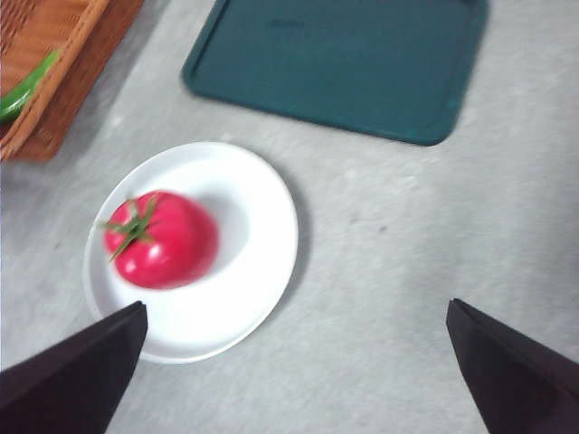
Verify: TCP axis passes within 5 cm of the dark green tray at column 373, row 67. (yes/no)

no

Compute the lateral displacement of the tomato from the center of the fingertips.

9.6 cm left

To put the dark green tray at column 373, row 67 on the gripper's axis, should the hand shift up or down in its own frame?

up

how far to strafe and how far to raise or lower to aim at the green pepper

28.0 cm left, 3.2 cm up

